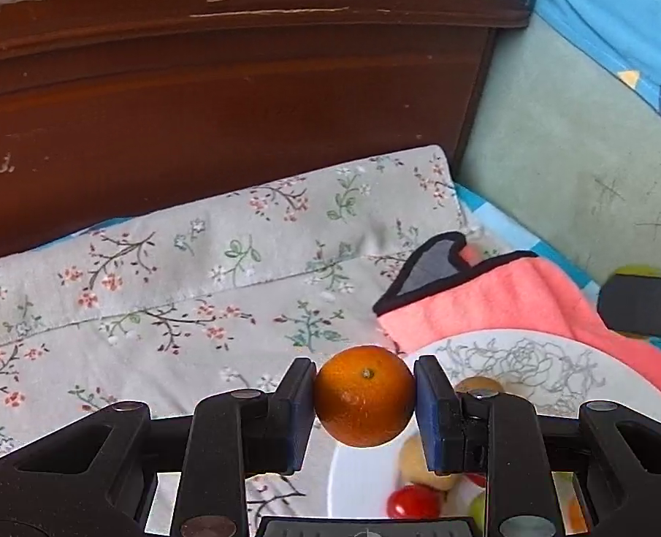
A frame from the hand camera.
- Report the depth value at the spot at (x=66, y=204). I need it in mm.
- About 310 millimetres from the camera.
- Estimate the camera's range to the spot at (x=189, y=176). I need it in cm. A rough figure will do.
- It's 35 centimetres away.
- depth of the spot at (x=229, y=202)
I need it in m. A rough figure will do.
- Approximately 0.34 metres.
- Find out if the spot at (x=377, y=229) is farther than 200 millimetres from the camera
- yes
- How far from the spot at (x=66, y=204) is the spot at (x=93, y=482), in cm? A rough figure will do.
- Close to 28 centimetres.
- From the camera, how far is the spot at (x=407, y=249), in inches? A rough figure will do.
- 16 inches or so.
